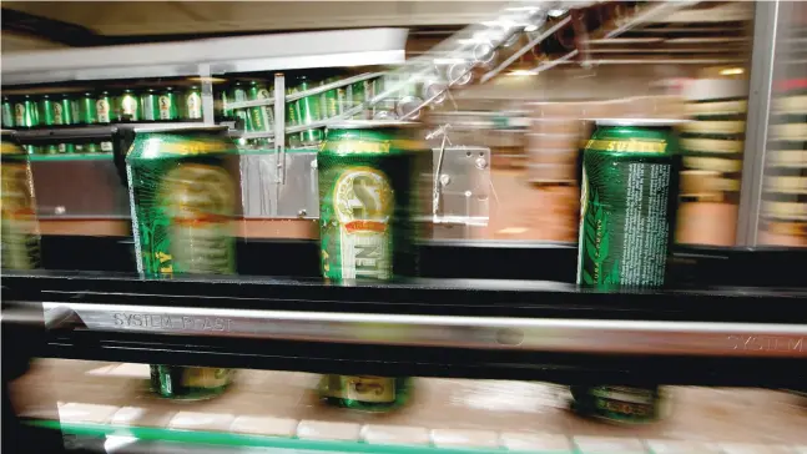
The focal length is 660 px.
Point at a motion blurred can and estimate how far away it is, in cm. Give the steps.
Position in the image: (625, 235)
Edge pixels: (615, 419), (633, 120)
Span in pixels = √((633 - 615)² + (419 - 120)²) = 300 px
True span ≈ 15.6 cm
Depth = focal length · true span / span in pixels = 660 · 15.6 / 300 = 34.3 cm
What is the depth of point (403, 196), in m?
0.368
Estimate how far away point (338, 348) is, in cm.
32.6
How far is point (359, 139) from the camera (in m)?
0.364
